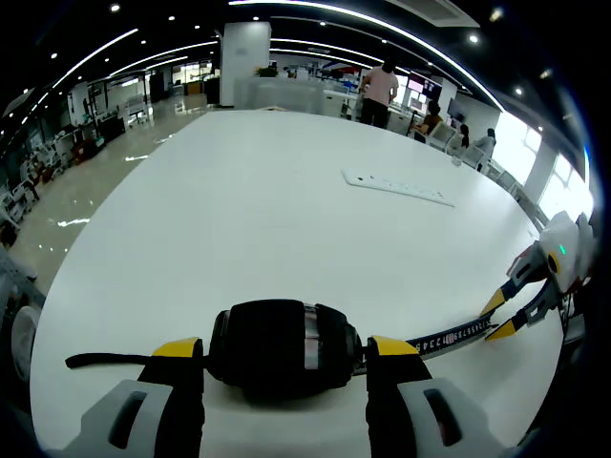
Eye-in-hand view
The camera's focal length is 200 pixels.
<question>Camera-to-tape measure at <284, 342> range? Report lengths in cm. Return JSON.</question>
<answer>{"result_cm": 7.4}</answer>
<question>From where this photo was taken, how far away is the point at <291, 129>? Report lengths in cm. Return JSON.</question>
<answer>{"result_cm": 53.3}</answer>
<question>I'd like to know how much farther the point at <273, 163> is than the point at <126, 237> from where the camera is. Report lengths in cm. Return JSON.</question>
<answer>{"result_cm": 15.6}</answer>
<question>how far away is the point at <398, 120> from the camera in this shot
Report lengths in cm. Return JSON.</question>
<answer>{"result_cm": 252.6}</answer>
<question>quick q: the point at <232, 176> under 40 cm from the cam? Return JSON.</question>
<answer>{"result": true}</answer>
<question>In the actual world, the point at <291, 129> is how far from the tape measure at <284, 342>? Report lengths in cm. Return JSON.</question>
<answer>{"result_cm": 59.0}</answer>
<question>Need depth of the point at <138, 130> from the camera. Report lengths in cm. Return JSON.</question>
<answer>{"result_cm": 294.2}</answer>
